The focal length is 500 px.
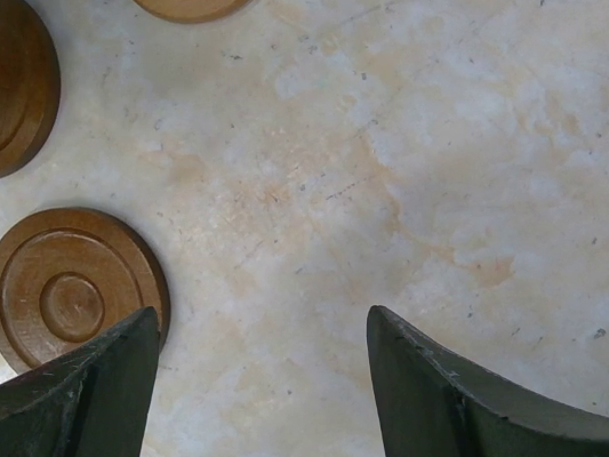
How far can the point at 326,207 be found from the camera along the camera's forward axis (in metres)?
0.250

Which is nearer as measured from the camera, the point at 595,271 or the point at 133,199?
the point at 595,271

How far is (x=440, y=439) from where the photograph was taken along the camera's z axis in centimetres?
8.6

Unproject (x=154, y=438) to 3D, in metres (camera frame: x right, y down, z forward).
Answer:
(-0.086, 0.121, 0.274)

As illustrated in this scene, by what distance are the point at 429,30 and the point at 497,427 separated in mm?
210

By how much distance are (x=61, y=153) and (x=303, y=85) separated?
138 millimetres

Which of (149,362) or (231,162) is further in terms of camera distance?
(231,162)

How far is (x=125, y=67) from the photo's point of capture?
10.12 inches

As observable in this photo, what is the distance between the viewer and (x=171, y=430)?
27.2 centimetres

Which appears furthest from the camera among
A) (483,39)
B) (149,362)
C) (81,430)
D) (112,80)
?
(112,80)

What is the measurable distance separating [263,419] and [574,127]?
21.1 cm

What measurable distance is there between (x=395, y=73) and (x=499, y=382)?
0.180 m

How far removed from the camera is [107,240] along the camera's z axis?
0.839 ft

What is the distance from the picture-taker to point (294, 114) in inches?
9.77

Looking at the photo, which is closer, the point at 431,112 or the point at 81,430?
the point at 81,430

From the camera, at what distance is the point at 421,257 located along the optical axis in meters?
0.246

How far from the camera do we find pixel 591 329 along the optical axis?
0.239 m

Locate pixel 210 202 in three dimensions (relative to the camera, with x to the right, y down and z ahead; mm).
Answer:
(-50, -13, 258)

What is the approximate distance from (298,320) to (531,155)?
13.7 cm

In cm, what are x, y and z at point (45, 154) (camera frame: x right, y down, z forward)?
(-14.4, -4.1, 26.7)

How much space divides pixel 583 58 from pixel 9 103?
0.285m

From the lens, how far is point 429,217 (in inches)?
9.62

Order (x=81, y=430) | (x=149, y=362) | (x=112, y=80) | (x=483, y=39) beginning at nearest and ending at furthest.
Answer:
1. (x=81, y=430)
2. (x=149, y=362)
3. (x=483, y=39)
4. (x=112, y=80)
